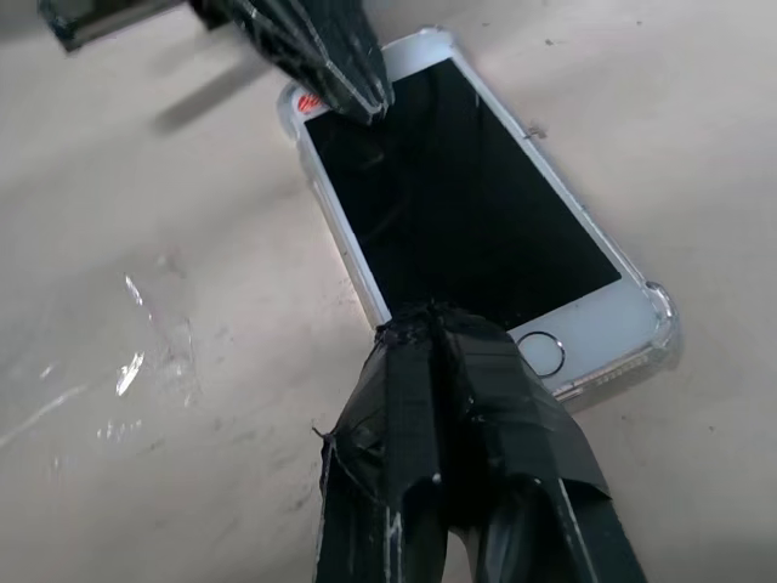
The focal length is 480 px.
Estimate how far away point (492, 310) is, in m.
0.10
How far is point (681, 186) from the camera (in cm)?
10.5
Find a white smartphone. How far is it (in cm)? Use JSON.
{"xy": [546, 266], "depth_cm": 10.2}
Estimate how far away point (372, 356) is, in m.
0.09
